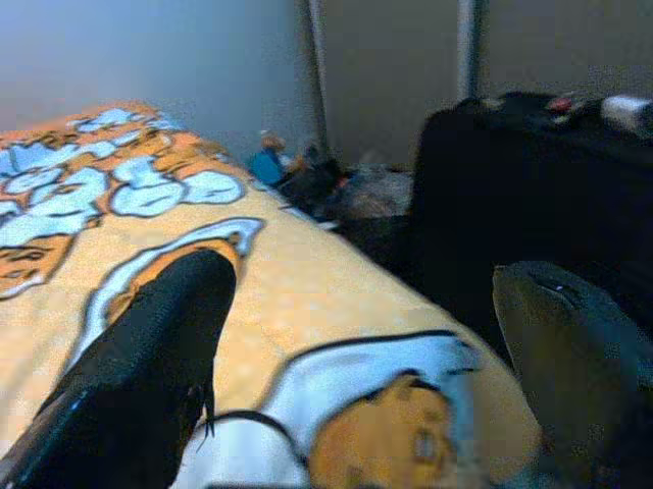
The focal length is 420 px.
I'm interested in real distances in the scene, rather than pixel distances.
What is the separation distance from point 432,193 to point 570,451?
876 millimetres

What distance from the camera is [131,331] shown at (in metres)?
0.066

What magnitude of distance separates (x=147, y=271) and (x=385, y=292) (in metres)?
0.224

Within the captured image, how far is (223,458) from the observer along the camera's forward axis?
0.837ft

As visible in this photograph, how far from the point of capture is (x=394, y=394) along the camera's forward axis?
0.298 metres

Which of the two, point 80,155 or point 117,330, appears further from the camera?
point 80,155

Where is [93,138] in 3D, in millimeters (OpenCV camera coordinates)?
(-506, -229, 888)

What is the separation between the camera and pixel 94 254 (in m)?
0.444

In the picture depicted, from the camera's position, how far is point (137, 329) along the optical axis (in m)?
0.066

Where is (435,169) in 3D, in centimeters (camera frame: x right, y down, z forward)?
(22.9, -15.9, 88.2)

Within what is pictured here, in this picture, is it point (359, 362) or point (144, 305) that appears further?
point (359, 362)

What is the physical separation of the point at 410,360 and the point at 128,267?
11.16 inches

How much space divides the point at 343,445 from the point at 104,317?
0.222 metres

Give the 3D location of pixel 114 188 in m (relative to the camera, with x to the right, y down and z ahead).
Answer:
(-0.310, -0.080, 0.599)

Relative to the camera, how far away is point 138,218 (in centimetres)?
50.3

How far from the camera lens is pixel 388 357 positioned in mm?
311

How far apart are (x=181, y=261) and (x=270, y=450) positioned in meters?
0.212

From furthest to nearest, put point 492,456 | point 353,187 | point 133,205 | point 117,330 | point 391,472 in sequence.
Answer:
point 353,187 → point 133,205 → point 492,456 → point 391,472 → point 117,330

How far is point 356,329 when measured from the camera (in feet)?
1.060

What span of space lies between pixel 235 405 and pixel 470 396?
19.2 centimetres

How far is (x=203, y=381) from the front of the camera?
3.29 inches

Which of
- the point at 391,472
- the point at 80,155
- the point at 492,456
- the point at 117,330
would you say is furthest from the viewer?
the point at 80,155

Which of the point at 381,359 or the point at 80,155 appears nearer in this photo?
the point at 381,359
